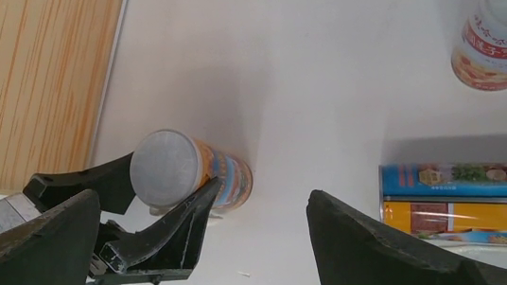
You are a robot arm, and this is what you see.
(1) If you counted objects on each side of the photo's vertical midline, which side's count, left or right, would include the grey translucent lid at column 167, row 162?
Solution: left
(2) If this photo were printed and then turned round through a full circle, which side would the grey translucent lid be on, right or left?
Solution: left
